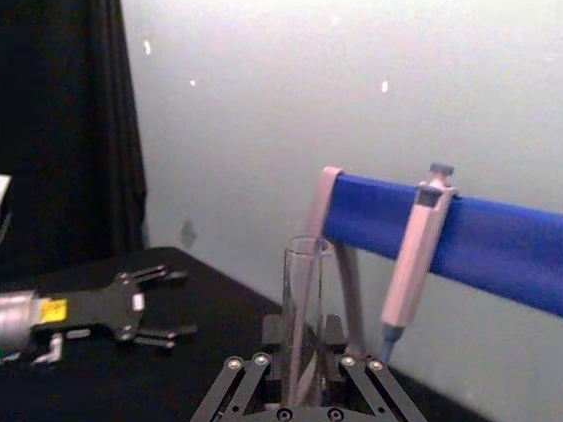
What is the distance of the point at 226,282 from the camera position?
76.2cm

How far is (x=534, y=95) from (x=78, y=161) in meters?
0.936

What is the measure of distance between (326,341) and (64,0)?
1015mm

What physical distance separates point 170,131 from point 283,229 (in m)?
0.384

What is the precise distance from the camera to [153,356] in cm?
53.7

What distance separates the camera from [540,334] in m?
0.394

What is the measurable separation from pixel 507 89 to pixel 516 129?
4.0cm

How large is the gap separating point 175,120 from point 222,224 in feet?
0.834

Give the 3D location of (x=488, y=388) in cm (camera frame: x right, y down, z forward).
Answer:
(23.3, 20.0, 44.2)

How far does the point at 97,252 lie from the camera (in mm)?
1028

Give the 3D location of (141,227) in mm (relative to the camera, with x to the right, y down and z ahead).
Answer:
(-371, 44, 1045)

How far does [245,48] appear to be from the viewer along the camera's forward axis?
2.102ft

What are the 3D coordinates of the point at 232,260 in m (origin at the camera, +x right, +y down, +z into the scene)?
(-0.097, 0.098, 0.783)

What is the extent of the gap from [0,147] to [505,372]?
38.87 inches

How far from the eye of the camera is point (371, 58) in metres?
0.476

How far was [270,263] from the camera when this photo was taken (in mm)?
696

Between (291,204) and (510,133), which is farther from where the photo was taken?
(291,204)

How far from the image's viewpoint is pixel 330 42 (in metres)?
0.515

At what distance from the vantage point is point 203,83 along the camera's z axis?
29.32 inches

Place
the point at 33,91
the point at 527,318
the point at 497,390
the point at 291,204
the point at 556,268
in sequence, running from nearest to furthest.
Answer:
the point at 556,268 → the point at 527,318 → the point at 497,390 → the point at 291,204 → the point at 33,91

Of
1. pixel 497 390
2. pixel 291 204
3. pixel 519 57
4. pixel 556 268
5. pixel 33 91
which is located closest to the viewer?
pixel 556 268

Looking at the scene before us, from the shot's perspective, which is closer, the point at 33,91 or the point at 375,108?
the point at 375,108
